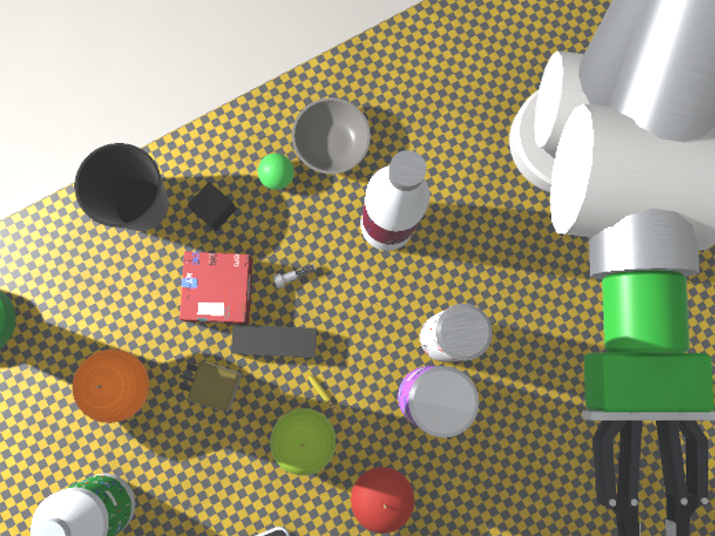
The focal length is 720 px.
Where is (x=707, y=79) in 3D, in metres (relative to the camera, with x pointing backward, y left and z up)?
(-0.472, -0.227, 0.123)

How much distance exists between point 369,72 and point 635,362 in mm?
490

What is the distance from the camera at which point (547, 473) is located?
0.786 meters

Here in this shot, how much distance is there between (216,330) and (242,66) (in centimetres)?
104.2

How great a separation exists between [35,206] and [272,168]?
27.2 centimetres

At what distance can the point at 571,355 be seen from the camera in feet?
2.638

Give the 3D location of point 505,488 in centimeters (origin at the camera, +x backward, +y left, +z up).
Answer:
(-78.2, -16.0, -23.9)

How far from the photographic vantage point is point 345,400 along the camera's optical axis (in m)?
0.789

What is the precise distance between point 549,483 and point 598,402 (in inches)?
12.97

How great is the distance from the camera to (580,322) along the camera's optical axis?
0.810 m

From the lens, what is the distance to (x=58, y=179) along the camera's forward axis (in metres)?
1.632

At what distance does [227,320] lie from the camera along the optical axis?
762mm

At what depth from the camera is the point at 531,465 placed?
786mm

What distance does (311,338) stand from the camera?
774 millimetres

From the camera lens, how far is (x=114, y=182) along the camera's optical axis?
2.591 feet

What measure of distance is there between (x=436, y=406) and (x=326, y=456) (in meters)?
0.136

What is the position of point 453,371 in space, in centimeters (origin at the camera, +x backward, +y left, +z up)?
(-67.6, -8.9, -9.7)
